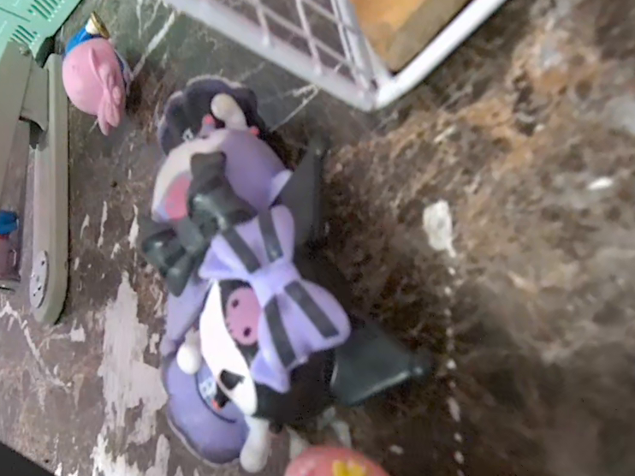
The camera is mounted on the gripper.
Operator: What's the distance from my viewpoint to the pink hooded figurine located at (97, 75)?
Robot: 9.2 inches
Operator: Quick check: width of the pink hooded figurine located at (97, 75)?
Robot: 1.1 inches
